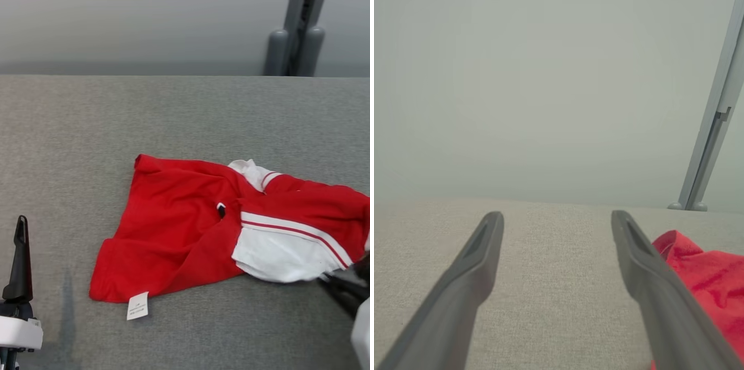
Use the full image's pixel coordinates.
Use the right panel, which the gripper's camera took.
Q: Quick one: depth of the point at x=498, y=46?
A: The camera is 59.4 cm from the point at x=498, y=46.
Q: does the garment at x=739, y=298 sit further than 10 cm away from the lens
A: yep
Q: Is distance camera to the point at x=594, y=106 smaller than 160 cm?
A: yep
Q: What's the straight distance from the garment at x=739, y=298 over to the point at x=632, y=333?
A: It's about 10.5 cm.
